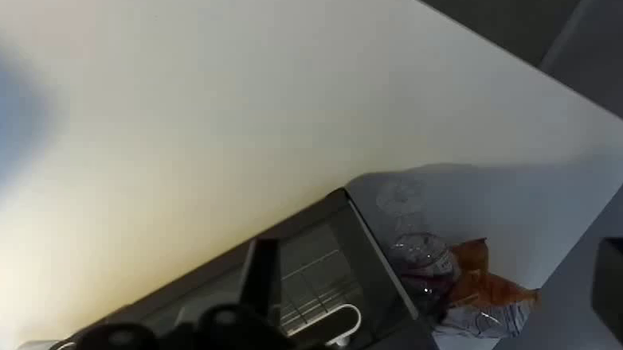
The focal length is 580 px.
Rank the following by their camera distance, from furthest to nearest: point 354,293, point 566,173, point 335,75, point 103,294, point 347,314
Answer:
1. point 566,173
2. point 103,294
3. point 335,75
4. point 354,293
5. point 347,314

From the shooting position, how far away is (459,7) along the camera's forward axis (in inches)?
57.30

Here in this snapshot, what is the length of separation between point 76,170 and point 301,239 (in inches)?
8.85

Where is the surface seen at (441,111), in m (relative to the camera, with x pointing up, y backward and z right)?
(0.067, -0.620, 0.139)

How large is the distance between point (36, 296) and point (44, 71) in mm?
245

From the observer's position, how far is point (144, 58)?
1.689 ft

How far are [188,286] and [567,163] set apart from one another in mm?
469

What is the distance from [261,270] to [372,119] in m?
0.476

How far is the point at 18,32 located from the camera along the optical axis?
18.91 inches

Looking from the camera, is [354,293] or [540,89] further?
[540,89]

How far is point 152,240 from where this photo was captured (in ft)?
2.002

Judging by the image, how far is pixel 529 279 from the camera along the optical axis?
788 mm

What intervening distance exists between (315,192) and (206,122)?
14.4 centimetres

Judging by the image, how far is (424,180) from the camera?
0.660 m

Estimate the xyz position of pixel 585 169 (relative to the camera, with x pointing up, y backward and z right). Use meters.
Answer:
(0.006, -0.716, 0.340)

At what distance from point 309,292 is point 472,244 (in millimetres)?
270

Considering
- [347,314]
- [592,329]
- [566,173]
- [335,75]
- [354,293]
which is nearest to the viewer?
[347,314]

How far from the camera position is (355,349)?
0.472m

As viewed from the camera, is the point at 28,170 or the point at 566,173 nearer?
the point at 28,170

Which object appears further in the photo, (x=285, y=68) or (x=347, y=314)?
(x=285, y=68)

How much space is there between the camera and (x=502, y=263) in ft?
2.488

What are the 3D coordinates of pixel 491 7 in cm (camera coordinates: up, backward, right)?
(42.2, -147.8, 45.4)

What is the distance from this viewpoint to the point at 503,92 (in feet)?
2.064
